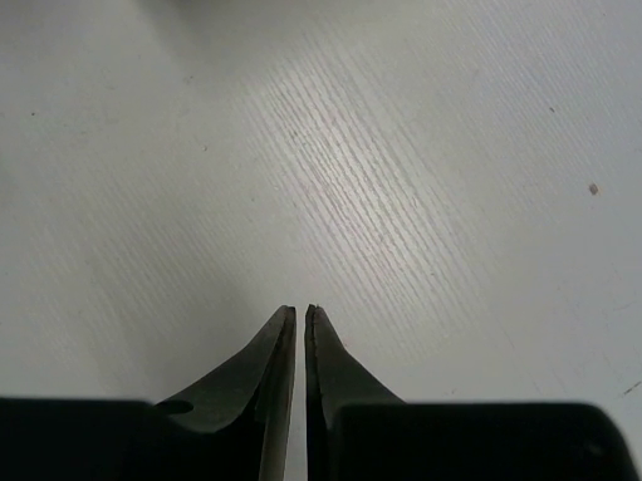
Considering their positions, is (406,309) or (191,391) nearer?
(191,391)

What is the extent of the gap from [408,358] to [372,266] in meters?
0.060

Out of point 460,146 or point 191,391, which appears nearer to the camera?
point 191,391

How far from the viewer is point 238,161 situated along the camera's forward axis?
29.4 centimetres

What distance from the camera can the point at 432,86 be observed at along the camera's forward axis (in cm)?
30.0

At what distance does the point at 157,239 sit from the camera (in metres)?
0.290

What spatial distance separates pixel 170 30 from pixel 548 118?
234 mm

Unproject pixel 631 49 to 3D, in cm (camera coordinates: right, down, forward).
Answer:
(19.2, -11.8, 30.7)

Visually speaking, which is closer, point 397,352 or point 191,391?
point 191,391

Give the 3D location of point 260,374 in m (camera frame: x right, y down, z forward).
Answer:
(-0.011, 0.025, 0.091)

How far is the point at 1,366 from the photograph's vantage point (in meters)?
0.283

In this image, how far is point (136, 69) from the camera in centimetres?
29.2

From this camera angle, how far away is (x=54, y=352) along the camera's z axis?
0.935 ft

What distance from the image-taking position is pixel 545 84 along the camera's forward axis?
0.304 m

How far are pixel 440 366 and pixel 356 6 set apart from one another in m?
0.222

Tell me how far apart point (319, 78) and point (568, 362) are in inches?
9.12

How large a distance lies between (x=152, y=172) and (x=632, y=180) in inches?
11.55

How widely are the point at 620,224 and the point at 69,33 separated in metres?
0.351

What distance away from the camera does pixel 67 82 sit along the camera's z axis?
0.290 metres

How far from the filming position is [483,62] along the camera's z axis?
0.991 feet

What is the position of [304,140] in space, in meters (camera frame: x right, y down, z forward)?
(-0.010, -0.059, 0.296)
